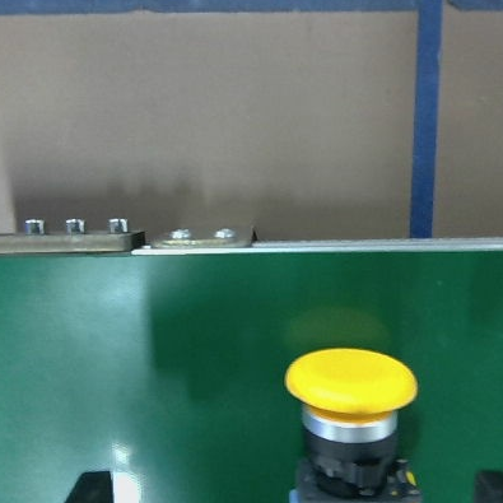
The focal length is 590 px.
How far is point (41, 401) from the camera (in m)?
0.21
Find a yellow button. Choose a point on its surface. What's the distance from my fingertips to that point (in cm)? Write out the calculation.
Where the fingertips would meet: pixel (298, 482), depth ≈ 16.0 cm
Yellow button: pixel (361, 383), depth ≈ 18.7 cm
Ahead = object depth − fingertip depth = 18.7 − 16.0 = 2.7 cm
Right of the fingertips ≈ 2.2 cm
Down from the fingertips ≈ -2.2 cm
Straight-line distance = √(ahead² + right² + down²) = √(2.7² + 2.2² + (-2.2)²) = 4.1 cm
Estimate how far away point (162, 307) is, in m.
0.20
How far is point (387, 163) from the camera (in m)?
0.26
